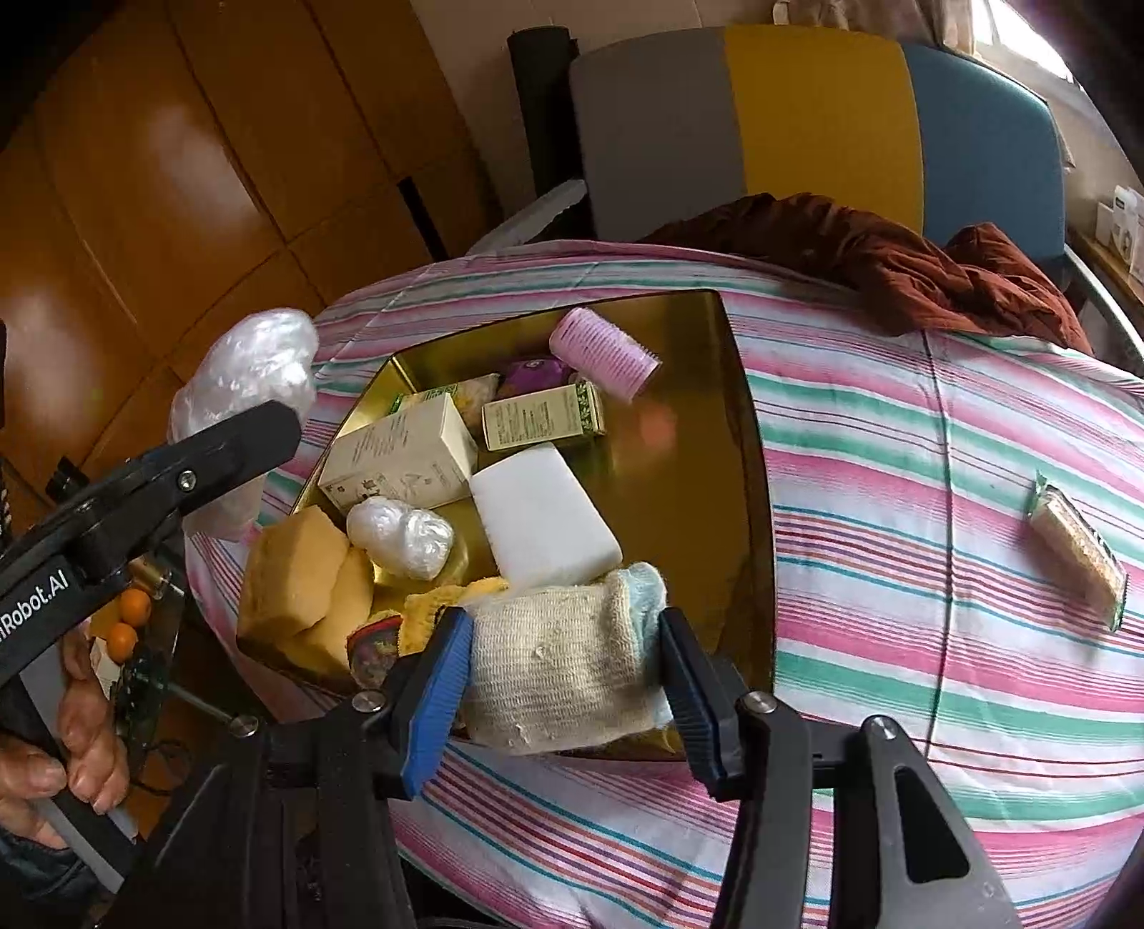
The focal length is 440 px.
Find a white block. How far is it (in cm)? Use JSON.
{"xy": [545, 534], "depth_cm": 21.8}
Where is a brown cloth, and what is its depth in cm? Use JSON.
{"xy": [856, 243], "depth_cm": 26.2}
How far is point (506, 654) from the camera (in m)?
0.116
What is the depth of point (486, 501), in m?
0.244
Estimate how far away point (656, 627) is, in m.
0.114
